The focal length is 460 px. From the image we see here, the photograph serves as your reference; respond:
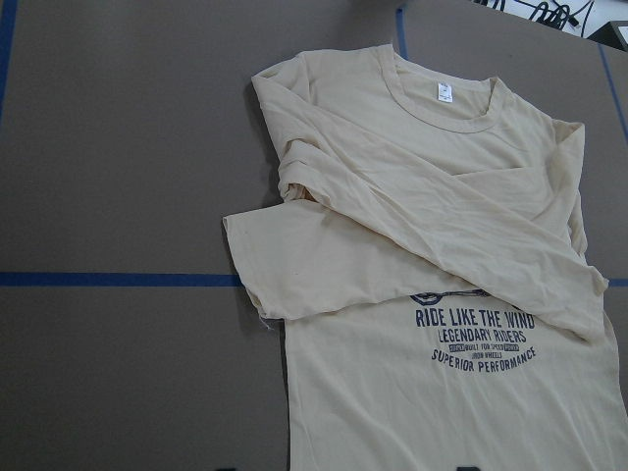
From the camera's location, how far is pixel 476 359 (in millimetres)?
449

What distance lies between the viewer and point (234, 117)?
0.43 m

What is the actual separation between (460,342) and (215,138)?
11.98 inches

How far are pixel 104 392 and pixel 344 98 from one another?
1.172ft

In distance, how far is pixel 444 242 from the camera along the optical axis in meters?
0.47

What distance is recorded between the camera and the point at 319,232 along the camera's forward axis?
42.2cm

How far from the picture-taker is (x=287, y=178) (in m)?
0.41

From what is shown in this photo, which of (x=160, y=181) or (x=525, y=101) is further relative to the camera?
(x=525, y=101)

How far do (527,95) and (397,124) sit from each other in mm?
237

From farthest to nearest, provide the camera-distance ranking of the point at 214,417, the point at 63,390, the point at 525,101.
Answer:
1. the point at 525,101
2. the point at 214,417
3. the point at 63,390

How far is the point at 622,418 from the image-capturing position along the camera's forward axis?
50.5cm

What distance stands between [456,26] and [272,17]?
10.48 inches

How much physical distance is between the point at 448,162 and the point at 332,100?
0.498 ft

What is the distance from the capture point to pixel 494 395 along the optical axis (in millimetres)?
444

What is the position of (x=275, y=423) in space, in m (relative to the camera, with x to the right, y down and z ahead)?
(-0.031, 0.145, 0.357)

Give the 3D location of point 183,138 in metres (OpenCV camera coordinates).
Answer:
(-0.115, -0.087, 0.399)

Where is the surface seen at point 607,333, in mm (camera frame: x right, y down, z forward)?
(348, 113, 539)

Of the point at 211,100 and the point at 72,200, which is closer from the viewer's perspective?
the point at 72,200

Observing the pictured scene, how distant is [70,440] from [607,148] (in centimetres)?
73.8

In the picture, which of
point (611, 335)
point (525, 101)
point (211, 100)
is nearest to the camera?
point (211, 100)

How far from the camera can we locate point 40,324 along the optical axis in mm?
314

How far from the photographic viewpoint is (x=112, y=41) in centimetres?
40.0

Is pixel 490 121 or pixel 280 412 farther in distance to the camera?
pixel 490 121
